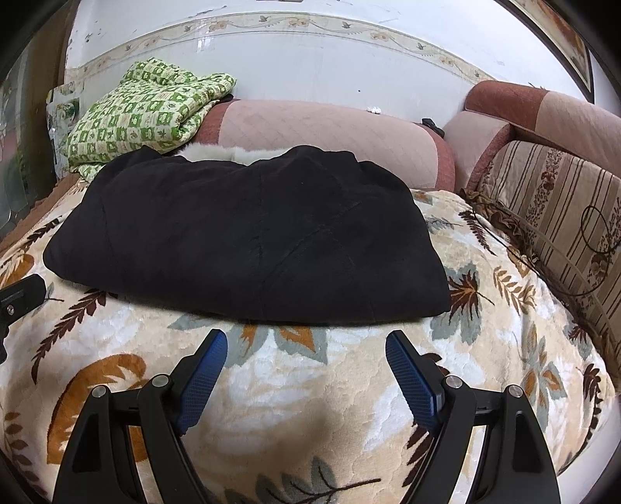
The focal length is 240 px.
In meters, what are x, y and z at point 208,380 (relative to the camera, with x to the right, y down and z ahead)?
(-0.042, 0.049, 0.088)

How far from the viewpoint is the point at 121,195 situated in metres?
0.183

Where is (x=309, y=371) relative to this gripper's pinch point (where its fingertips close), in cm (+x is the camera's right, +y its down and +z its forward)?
(0.1, 5.3, 6.1)

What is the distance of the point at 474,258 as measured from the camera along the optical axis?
1.087 ft

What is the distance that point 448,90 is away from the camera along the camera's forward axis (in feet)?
2.124

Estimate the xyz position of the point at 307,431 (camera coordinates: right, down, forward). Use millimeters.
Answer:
(1, 121, 145)

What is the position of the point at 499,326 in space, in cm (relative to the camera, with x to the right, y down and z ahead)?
(25.6, 7.8, 23.2)

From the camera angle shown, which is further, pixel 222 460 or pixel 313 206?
pixel 313 206

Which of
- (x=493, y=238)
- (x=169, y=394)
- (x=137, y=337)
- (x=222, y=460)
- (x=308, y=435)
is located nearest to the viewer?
(x=169, y=394)

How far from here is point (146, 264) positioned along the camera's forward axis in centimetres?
17.0

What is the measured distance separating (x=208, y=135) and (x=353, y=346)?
2.026 feet

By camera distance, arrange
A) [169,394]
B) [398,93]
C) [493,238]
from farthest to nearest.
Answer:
[398,93]
[493,238]
[169,394]

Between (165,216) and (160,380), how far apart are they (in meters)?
0.156

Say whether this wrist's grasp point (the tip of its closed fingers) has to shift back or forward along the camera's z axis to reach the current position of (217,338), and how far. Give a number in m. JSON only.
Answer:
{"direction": "back", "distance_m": 0.024}

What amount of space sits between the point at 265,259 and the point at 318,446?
15.0cm

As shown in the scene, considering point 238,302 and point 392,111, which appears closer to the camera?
point 238,302

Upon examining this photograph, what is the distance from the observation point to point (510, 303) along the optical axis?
10.85 inches

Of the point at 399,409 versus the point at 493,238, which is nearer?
the point at 399,409

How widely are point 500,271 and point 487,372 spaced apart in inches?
10.38

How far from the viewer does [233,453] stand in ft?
0.402

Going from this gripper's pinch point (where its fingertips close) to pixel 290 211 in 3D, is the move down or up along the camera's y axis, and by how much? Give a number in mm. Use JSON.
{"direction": "up", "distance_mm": 86}

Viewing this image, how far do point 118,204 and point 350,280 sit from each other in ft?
0.779

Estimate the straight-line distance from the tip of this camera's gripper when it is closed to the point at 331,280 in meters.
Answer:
0.073

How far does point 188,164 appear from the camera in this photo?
9.45 inches

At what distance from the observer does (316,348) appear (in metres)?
0.211

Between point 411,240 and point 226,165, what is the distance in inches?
8.91

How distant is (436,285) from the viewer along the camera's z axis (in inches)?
8.65
